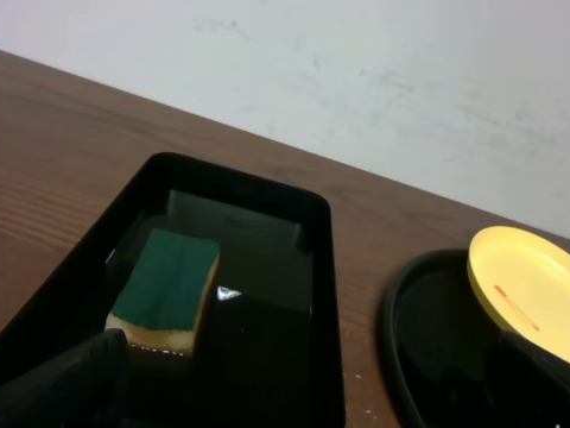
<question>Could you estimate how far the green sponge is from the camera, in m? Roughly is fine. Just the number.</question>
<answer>0.25</answer>
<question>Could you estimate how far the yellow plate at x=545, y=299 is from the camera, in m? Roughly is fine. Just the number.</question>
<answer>0.44</answer>
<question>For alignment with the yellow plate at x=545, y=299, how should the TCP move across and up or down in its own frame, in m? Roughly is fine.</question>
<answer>right 0.27, then down 0.21</answer>
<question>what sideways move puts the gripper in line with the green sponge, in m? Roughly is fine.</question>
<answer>left 0.10</answer>
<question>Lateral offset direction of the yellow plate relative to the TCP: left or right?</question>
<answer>right</answer>
